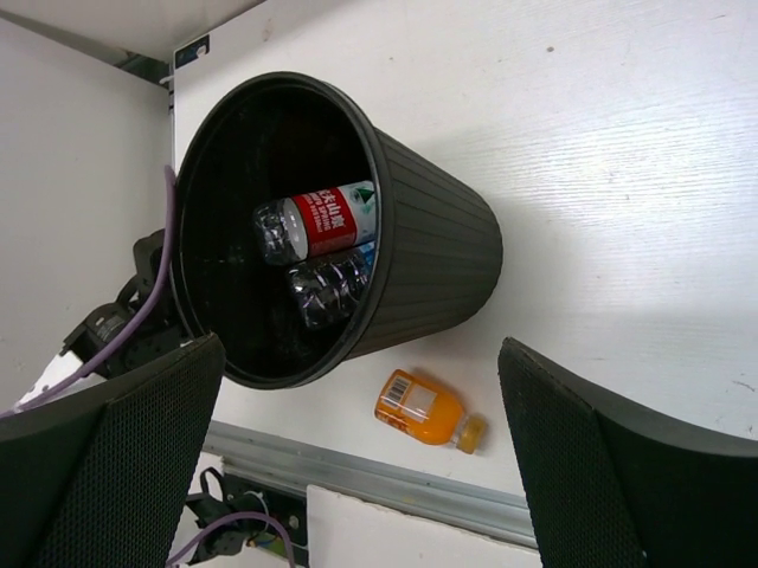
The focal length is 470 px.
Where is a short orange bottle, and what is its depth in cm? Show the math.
Position in the image: (415, 405)
Opposite edges: (382, 389), (481, 438)
Size in pixels = √((481 - 382)² + (438 - 389)²) = 110 px
Actual size ≈ 11.9 cm
Distance = focal length × actual size / size in pixels = 470 × 11.9 / 110 = 50.8 cm
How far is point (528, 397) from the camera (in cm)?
11.8
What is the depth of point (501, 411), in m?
0.513
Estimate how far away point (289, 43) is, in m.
0.706
